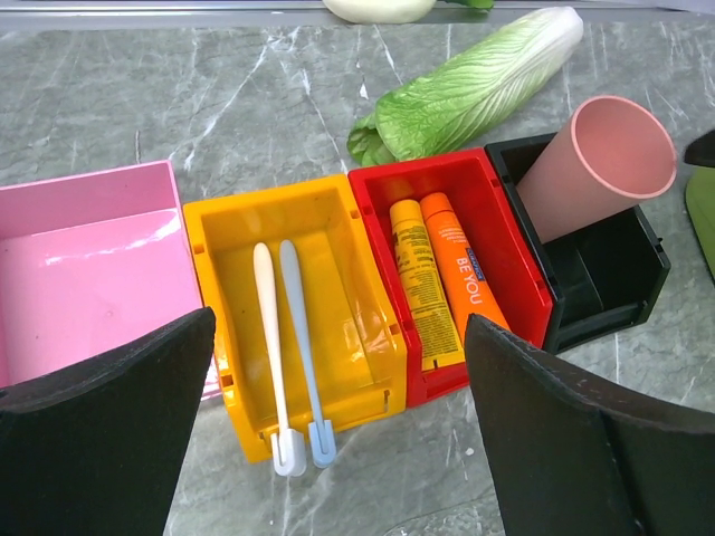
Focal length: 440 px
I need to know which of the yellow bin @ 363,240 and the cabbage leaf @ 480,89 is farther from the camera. cabbage leaf
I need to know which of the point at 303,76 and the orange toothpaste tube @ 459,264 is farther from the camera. point at 303,76
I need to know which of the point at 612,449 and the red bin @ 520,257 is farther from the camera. red bin @ 520,257
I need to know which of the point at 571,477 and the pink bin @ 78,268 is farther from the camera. pink bin @ 78,268
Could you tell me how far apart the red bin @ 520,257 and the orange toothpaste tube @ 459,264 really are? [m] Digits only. 0.049
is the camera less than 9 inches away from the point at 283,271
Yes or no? no
